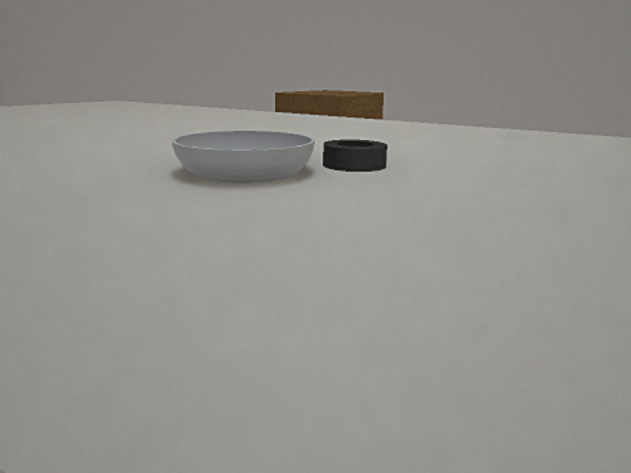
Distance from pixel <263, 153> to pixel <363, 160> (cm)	9.3
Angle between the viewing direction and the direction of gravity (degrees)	71
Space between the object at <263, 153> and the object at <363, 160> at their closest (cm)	1.3
